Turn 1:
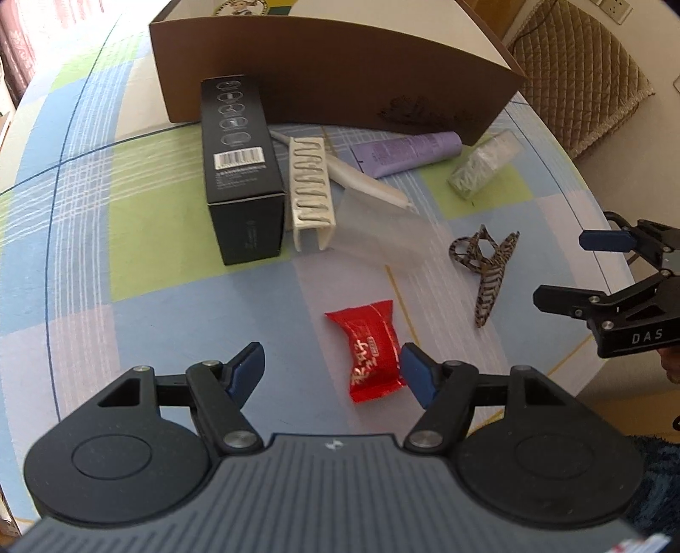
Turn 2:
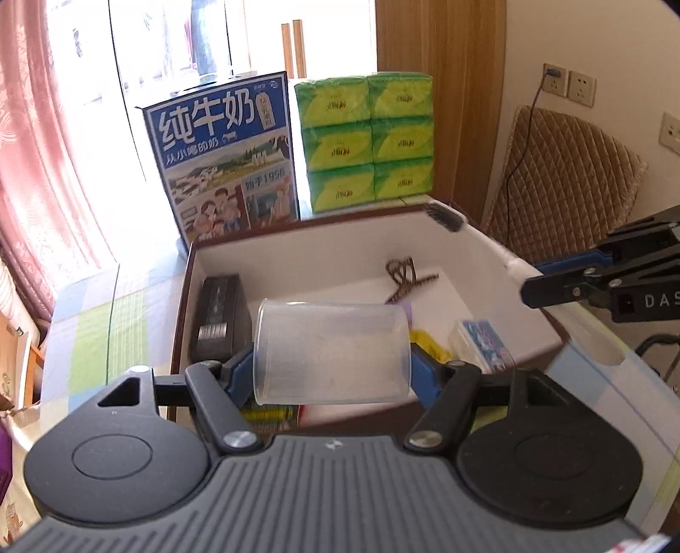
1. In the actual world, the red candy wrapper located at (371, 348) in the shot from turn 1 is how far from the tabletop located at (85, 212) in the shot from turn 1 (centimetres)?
26.1
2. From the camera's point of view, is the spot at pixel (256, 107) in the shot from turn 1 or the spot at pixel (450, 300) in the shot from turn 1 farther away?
spot at pixel (450, 300) in the shot from turn 1
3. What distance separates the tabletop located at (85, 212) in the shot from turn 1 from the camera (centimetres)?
21.0
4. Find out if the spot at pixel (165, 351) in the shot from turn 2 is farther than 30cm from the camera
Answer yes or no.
Yes.
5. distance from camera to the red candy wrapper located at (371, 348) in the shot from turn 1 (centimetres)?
19.6
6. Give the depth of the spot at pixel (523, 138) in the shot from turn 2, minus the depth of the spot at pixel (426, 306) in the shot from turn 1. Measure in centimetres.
44.6
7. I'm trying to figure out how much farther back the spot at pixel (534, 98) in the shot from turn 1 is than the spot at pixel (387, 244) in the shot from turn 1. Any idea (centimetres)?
45.0
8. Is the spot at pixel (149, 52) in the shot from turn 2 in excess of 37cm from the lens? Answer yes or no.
Yes.
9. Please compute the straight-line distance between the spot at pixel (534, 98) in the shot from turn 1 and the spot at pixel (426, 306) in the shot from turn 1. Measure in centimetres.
87.6
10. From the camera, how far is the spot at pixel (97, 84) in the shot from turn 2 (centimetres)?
84.3
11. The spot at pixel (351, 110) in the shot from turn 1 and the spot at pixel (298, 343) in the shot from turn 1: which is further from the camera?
spot at pixel (351, 110) in the shot from turn 1
